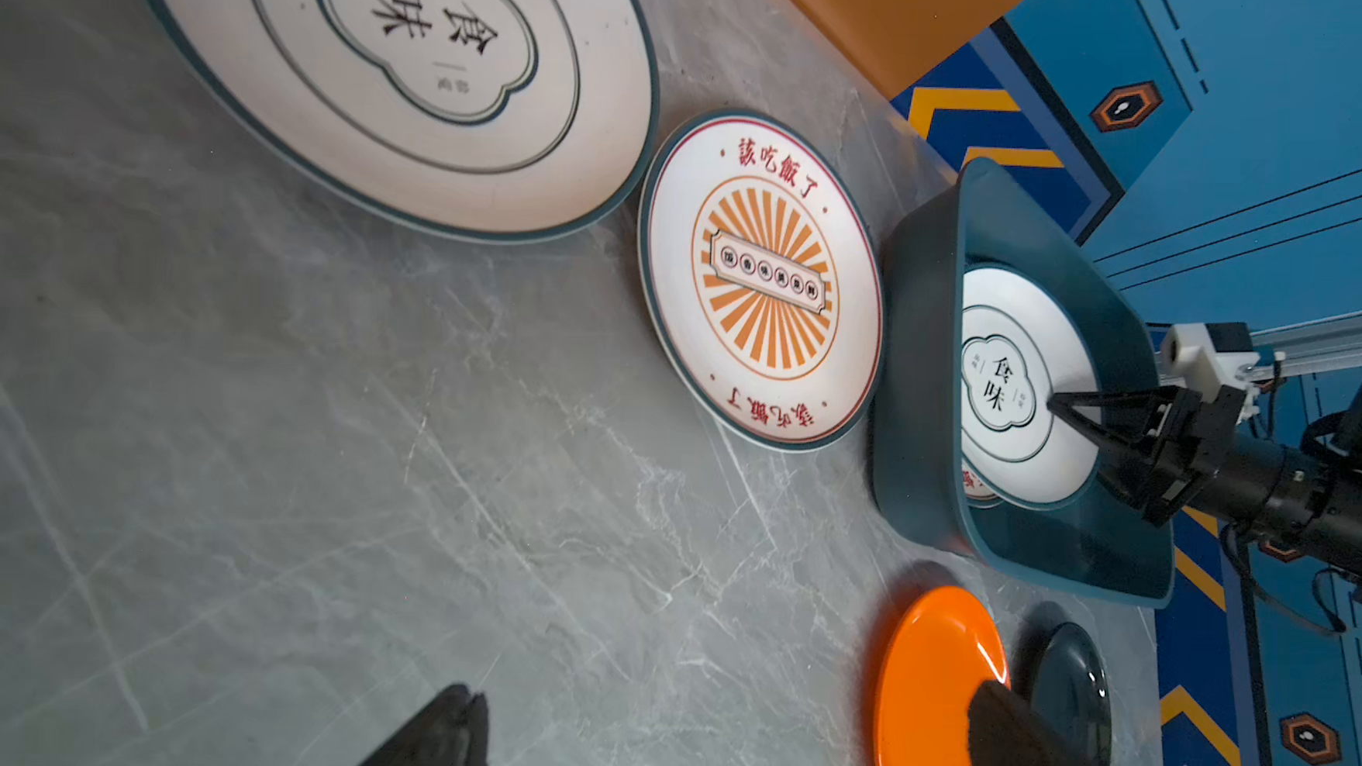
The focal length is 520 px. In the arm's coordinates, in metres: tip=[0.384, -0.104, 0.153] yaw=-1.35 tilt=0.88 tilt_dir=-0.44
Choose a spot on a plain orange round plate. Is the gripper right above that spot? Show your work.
Plain orange round plate: at (943, 655)
Spot straight below the gripper: (507, 615)
Gap right in the picture ≈ 0.281 m
Gap up in the picture ≈ -0.050 m
Picture right, in the arm's axes = (cos(yaw), sin(yaw)) = (cos(-1.35), sin(-1.35)) = (0.219, -0.976)
Picture up, in the arm's axes = (-sin(yaw), cos(yaw)) = (0.976, 0.219)
Move = gap right * picture right + gap up * picture up = 0.281 * (0.219, -0.976) + (-0.050) * (0.976, 0.219) = (0.013, -0.285) m
Target = tip + move = (0.384, -0.104) + (0.013, -0.285) = (0.397, -0.389) m
Distance to move = sqrt(0.013^2 + (-0.285)^2) = 0.285 m
Lined up (within 0.02 m)? 0.285 >= 0.02, so no
